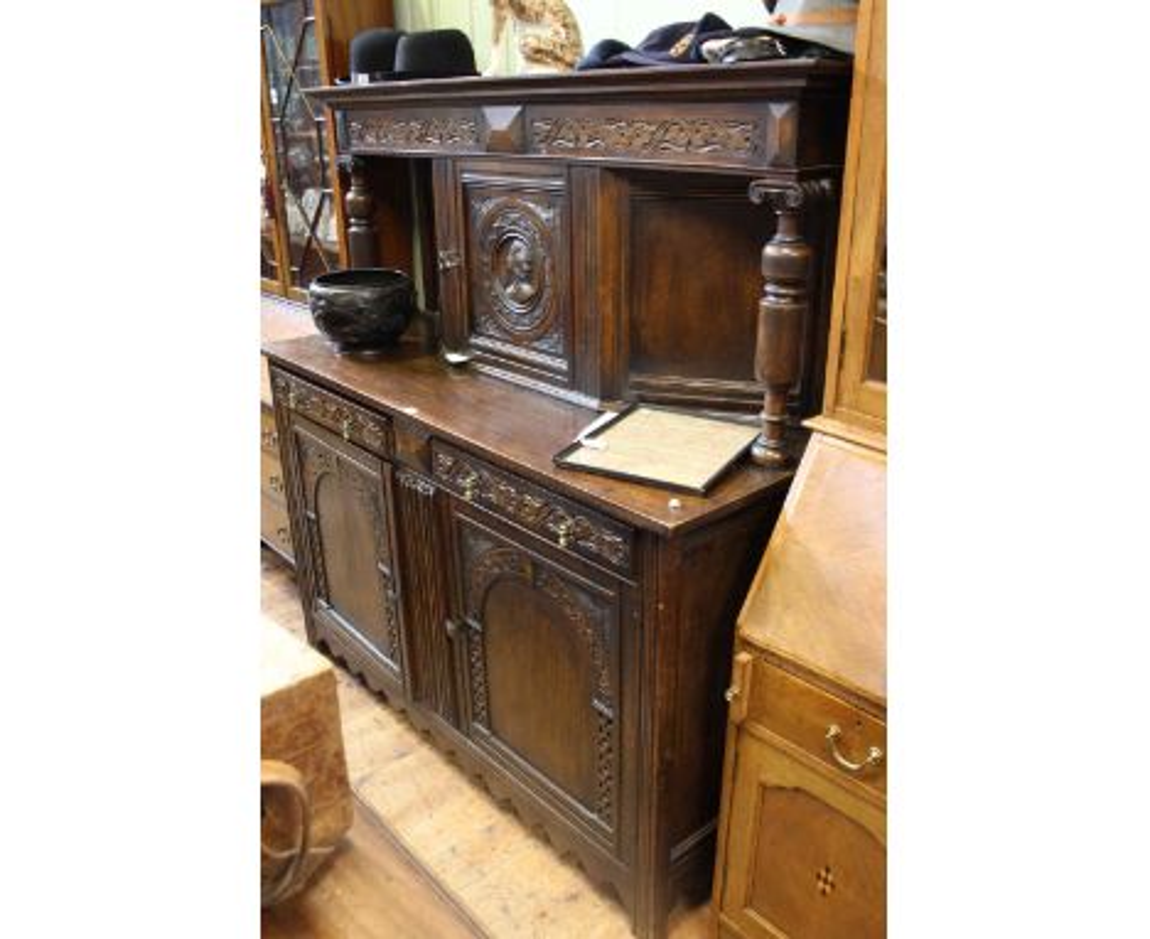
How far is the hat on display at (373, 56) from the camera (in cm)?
199.1
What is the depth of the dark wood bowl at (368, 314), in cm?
196.3
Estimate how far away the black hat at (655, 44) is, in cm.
133.6
